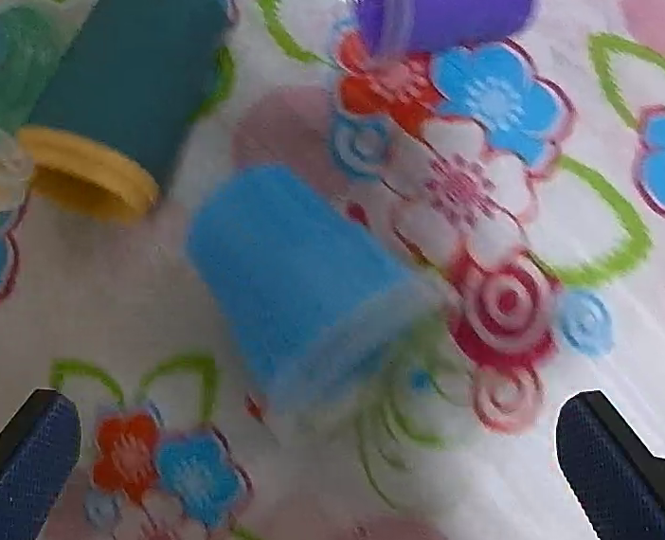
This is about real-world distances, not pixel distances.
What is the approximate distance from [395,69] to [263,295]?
0.486ft

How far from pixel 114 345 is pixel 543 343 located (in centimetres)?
18.1

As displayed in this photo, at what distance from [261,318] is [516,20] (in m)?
0.181

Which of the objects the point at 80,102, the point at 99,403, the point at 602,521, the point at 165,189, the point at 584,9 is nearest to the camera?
the point at 602,521

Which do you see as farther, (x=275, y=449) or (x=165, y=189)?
(x=165, y=189)

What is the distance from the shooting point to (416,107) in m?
0.265

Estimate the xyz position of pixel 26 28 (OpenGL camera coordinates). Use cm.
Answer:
(-14.0, 10.8, -22.3)

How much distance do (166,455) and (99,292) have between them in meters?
0.077

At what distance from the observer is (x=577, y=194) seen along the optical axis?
251 mm

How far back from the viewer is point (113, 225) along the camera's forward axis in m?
0.251

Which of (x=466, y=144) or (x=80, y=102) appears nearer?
(x=80, y=102)

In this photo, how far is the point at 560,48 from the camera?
0.900ft

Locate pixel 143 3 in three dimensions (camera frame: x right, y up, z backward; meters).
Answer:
(-0.082, 0.115, -0.225)

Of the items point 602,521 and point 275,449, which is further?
point 275,449

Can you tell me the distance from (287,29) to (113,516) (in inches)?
9.60

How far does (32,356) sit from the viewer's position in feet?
0.770

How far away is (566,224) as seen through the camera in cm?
24.8

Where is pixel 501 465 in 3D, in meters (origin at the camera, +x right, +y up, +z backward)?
(0.068, -0.080, -0.220)

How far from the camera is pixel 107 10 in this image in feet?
0.740

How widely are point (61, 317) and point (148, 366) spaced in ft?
0.156

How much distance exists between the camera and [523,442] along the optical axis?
0.729ft

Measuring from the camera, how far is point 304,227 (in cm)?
18.7

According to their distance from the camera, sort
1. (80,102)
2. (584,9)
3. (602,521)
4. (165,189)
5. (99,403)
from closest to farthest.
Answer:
(602,521)
(80,102)
(99,403)
(165,189)
(584,9)
